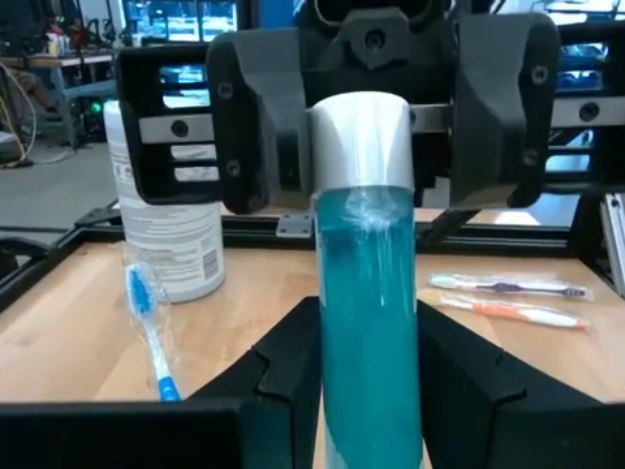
farther item, the teal tube at pixel x=367, y=261 vs the spot at x=503, y=322 ... the spot at x=503, y=322
the spot at x=361, y=181 z-depth ... 8.6 centimeters
sensor-to-spot at x=556, y=179 distance ... 14.3 centimeters
nearest to cam (the spot at x=395, y=52|the spot at x=309, y=147) ... the spot at x=309, y=147
the spot at x=320, y=95 z-depth ... 14.5 centimeters
range to the spot at x=4, y=39 ... 358.5 centimeters
